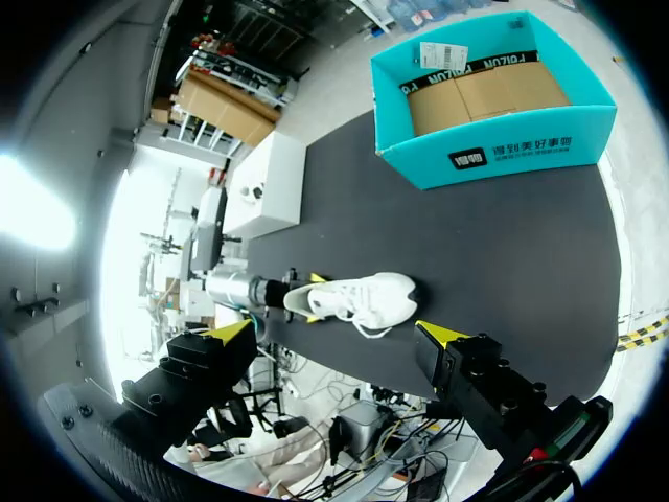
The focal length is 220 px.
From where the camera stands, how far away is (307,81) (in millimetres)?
2664

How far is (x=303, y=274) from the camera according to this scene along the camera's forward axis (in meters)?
0.642

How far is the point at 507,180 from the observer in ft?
0.947

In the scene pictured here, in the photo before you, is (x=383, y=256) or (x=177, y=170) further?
(x=177, y=170)

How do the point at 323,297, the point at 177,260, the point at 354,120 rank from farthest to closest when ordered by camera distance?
the point at 177,260 > the point at 354,120 > the point at 323,297

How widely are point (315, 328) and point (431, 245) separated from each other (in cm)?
37.6

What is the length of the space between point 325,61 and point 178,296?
4.791 m

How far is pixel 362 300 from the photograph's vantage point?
1.262 ft

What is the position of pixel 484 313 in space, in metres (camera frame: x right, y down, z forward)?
(0.247, 0.111, 0.293)

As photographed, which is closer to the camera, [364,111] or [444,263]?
[444,263]

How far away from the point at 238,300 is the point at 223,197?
1419 mm

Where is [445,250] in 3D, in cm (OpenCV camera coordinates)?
(19.9, 0.8, 36.4)

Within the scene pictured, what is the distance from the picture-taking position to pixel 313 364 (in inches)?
64.27

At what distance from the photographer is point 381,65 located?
369 mm

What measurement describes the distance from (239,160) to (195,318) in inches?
135.93

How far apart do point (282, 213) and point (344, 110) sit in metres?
1.783

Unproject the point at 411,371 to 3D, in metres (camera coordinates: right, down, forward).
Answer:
(0.148, 0.245, 0.362)

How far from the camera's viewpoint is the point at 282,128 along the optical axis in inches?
111.82

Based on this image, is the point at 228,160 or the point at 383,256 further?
the point at 228,160

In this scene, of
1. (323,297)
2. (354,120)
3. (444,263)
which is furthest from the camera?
(354,120)

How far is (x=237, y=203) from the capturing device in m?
0.912

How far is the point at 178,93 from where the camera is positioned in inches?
105.95

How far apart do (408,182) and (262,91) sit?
3394 millimetres
